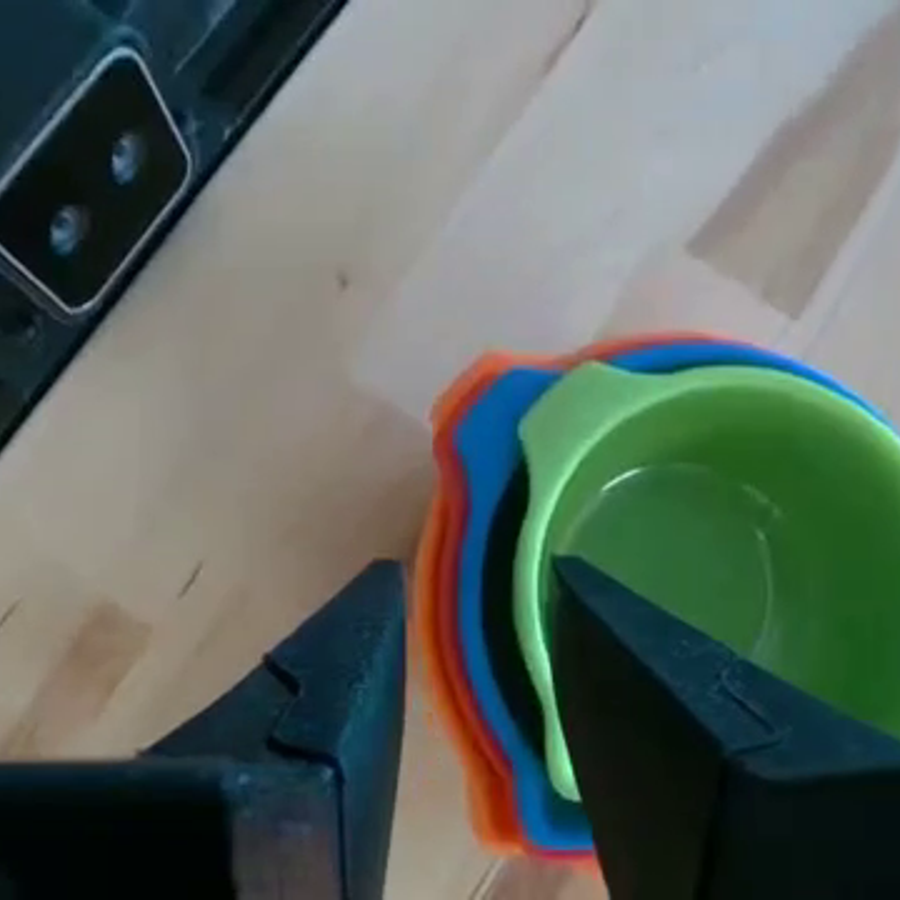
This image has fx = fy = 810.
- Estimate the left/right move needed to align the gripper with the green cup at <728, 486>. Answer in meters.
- Right by 0.045 m
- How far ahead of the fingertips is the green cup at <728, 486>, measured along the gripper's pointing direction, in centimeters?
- 3.2 cm
